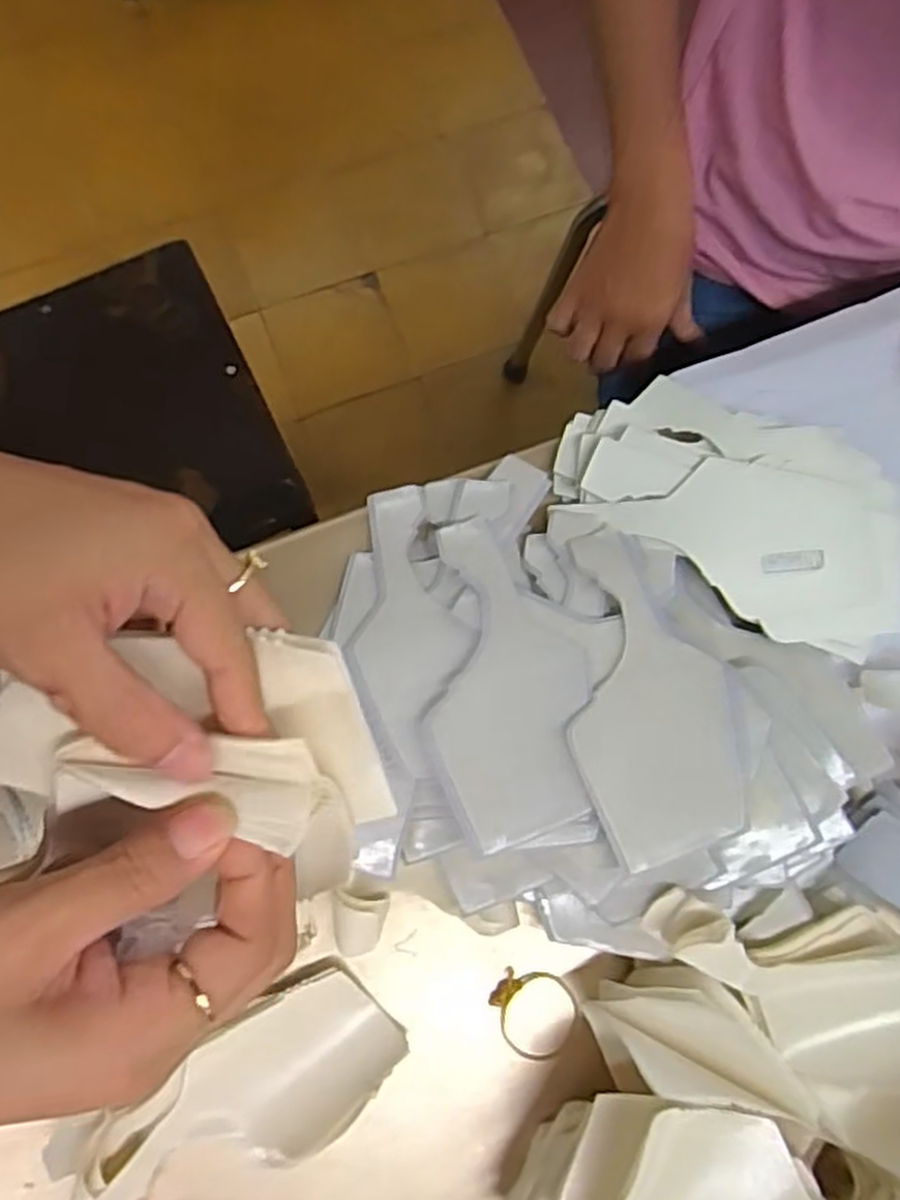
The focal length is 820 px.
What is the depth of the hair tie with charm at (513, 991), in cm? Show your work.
Edge pixels: (534, 970), (534, 1062)
Actual size ~ 5.2 cm
Size in pixels = 1062 - 970 = 92 px
Distance from the camera = focal length * actual size / size in pixels = 820 * 5.2 / 92 = 46.3 cm
